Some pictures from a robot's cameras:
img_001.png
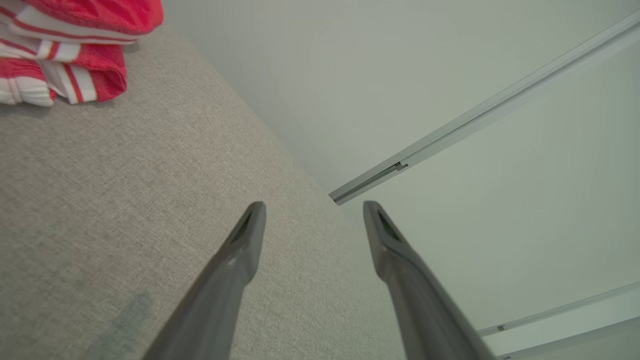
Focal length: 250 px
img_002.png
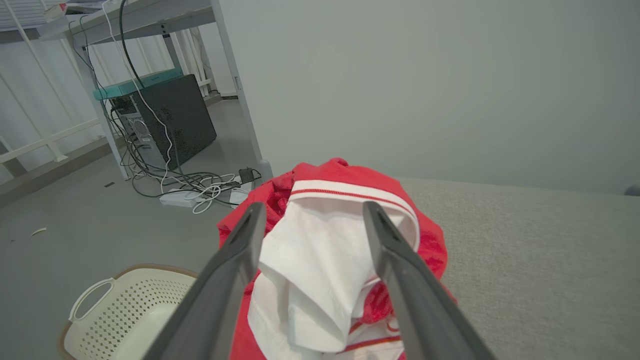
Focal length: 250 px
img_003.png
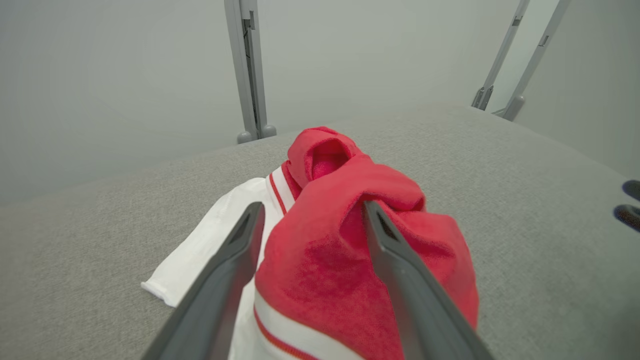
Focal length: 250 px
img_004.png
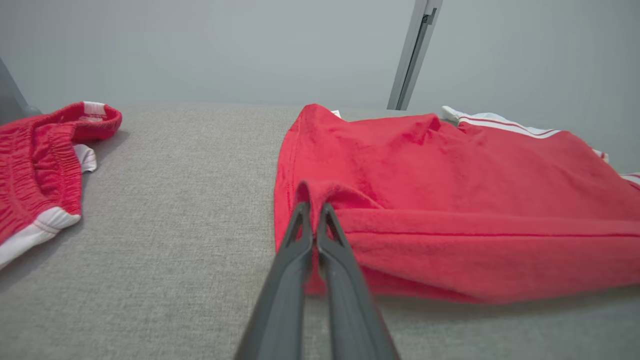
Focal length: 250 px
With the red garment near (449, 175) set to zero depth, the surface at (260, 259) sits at -83 mm.
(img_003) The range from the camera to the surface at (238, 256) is 76 mm.
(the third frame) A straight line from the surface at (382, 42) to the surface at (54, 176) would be 875 mm long.
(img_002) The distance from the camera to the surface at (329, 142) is 702 mm.
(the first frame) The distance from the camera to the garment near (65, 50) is 134 mm.
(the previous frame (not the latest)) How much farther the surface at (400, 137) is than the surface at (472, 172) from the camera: 71 mm.
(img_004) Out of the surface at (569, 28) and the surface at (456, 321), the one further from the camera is the surface at (569, 28).
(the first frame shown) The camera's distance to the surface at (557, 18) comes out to 529 mm.
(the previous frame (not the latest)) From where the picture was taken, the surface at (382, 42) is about 708 mm away.
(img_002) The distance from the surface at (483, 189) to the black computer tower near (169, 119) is 1341 mm.
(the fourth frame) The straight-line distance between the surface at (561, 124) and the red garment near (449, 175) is 893 mm.
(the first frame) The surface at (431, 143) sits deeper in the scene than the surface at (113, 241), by 568 mm.
